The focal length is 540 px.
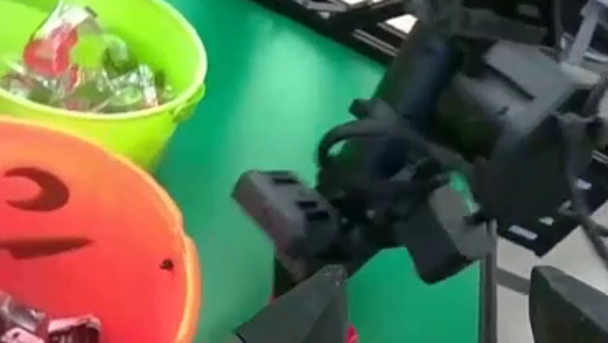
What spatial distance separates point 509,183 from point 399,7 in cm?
43.9

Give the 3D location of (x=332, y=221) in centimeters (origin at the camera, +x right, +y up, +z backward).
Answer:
(1.6, -2.7, -28.9)

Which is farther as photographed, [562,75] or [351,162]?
[351,162]

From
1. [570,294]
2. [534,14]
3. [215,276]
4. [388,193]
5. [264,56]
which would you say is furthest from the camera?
[264,56]

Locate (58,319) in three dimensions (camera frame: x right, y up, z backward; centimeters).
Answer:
(-14.4, -8.9, -34.3)

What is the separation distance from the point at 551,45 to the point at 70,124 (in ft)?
0.88

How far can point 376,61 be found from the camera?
2.237 ft

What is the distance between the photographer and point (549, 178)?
24.5cm

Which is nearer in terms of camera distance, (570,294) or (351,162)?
(570,294)

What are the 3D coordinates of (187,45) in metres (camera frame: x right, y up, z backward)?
(-0.082, 0.090, -0.410)

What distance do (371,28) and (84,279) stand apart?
1.568 feet

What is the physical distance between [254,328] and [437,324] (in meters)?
0.40

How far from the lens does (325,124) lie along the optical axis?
22.41 inches

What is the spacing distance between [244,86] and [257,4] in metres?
0.16

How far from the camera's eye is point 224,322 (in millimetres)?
392

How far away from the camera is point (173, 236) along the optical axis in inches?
10.79

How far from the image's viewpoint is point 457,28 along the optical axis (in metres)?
0.26

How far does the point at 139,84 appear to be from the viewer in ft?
1.34

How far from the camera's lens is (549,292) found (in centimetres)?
8.6

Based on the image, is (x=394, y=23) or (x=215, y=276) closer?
(x=215, y=276)

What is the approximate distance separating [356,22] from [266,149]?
235mm

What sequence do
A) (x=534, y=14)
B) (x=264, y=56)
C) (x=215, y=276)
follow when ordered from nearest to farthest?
(x=534, y=14), (x=215, y=276), (x=264, y=56)

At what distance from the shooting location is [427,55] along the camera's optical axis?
289 millimetres
